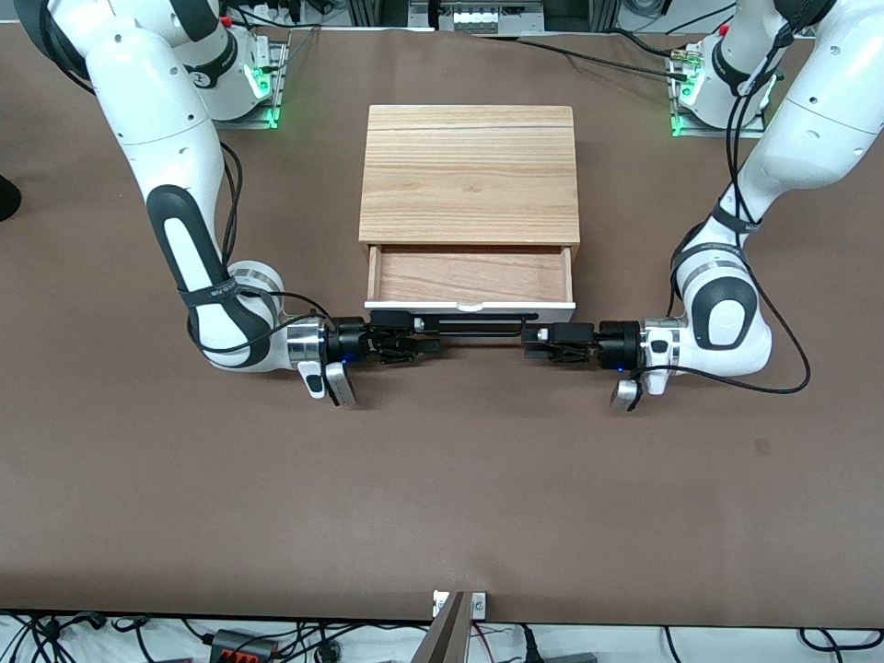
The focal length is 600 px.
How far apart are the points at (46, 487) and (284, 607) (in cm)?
46.5
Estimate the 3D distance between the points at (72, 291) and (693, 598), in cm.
124.4
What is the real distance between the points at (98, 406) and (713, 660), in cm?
112.3
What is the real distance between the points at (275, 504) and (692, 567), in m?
0.703
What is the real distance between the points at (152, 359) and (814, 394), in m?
1.205
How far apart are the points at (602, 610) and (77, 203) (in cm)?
125.3
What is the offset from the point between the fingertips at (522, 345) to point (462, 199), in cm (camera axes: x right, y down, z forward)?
-9.3, -23.4, 3.7
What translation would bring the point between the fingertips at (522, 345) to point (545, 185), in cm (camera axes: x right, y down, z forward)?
4.1, -25.8, 4.3
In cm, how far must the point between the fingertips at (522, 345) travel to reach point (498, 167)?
29.8
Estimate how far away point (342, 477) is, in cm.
103.2
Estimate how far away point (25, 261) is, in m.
1.166
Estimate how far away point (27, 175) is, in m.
1.234
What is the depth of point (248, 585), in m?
0.979
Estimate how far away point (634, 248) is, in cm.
117.5
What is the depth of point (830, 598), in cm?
97.0
